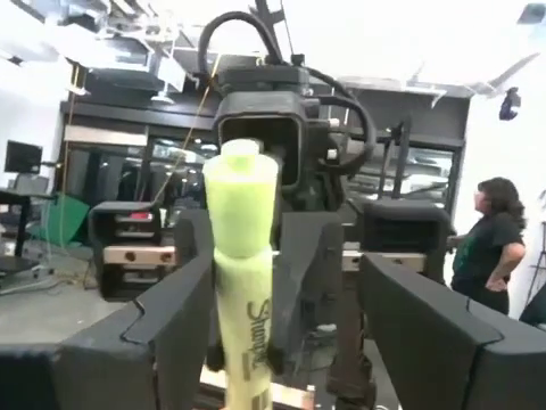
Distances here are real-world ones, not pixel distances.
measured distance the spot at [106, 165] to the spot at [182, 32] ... 2.20 m
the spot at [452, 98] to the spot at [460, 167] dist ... 0.87 m
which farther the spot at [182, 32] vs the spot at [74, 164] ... The spot at [74, 164]
